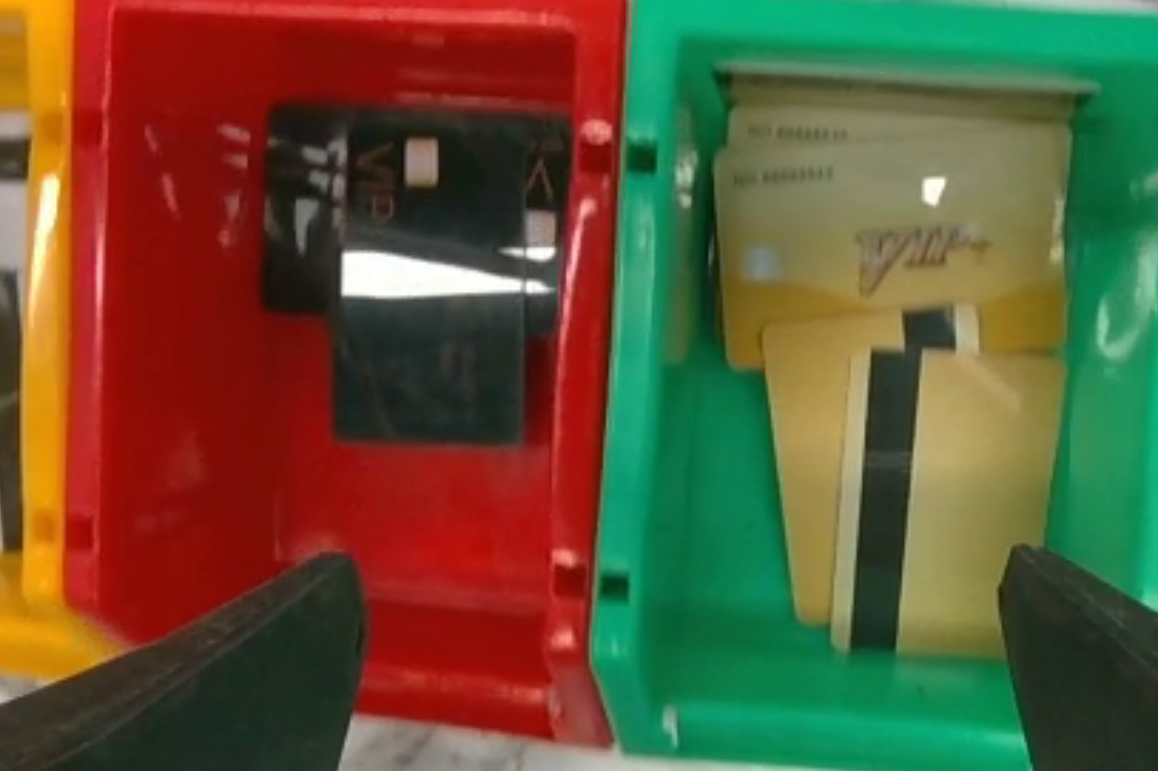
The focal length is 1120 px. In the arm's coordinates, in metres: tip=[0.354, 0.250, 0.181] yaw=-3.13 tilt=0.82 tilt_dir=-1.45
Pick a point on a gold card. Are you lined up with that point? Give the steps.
Gold card: at (954, 431)
Going straight down, the gripper lands at: (769, 470)
Offset right in the picture: about 0.049 m
Offset up in the picture: about 0.011 m
Picture right, in the arm's axes = (cos(yaw), sin(yaw)) = (cos(-3.13), sin(-3.13)) = (-1.000, -0.012)
Picture up, in the arm's axes = (-sin(yaw), cos(yaw)) = (0.012, -1.000)
Move = offset right * picture right + offset up * picture up = 0.049 * (-1.000, -0.012) + 0.011 * (0.012, -1.000) = (-0.049, -0.012) m
New position = tip + move = (0.354, 0.250) + (-0.049, -0.012) = (0.305, 0.238) m
Distance to move = sqrt((-0.049)^2 + (-0.012)^2) = 0.050 m
Lined up (within 0.02 m)? 0.050 >= 0.02, so no
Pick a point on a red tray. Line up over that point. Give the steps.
Red tray: at (209, 468)
Going straight down, the gripper lands at: (769, 470)
Offset right in the picture: about -0.141 m
Offset up in the picture: about 0.003 m
Picture right, in the arm's axes = (cos(yaw), sin(yaw)) = (cos(-3.13), sin(-3.13)) = (-1.000, -0.012)
Picture up, in the arm's axes = (-sin(yaw), cos(yaw)) = (0.012, -1.000)
Move = offset right * picture right + offset up * picture up = -0.141 * (-1.000, -0.012) + 0.003 * (0.012, -1.000) = (0.141, -0.001) m
New position = tip + move = (0.354, 0.250) + (0.141, -0.001) = (0.495, 0.249) m
Distance to move = sqrt(0.141^2 + (-0.001)^2) = 0.141 m
Already lined up (within 0.02 m)? 0.141 >= 0.02, so no
